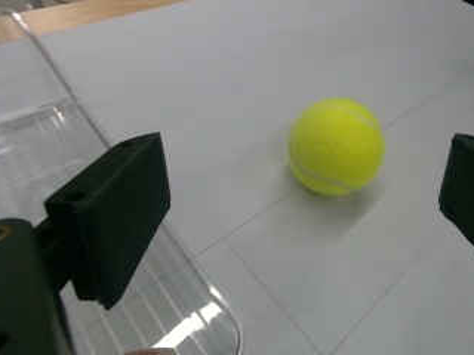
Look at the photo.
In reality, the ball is 63 millimetres wide.
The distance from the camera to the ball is 196 millimetres.
